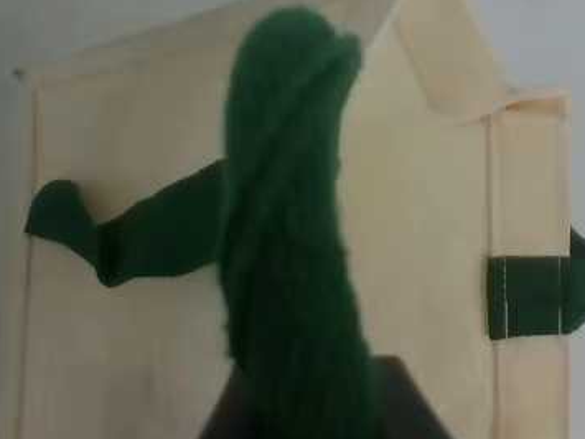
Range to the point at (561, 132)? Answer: roughly 51.9 centimeters
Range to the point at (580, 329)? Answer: roughly 51.9 centimeters
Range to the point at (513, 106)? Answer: roughly 51.1 centimeters
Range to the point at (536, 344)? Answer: roughly 49.8 centimeters
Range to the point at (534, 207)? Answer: roughly 50.2 centimeters
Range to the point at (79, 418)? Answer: roughly 45.2 centimeters
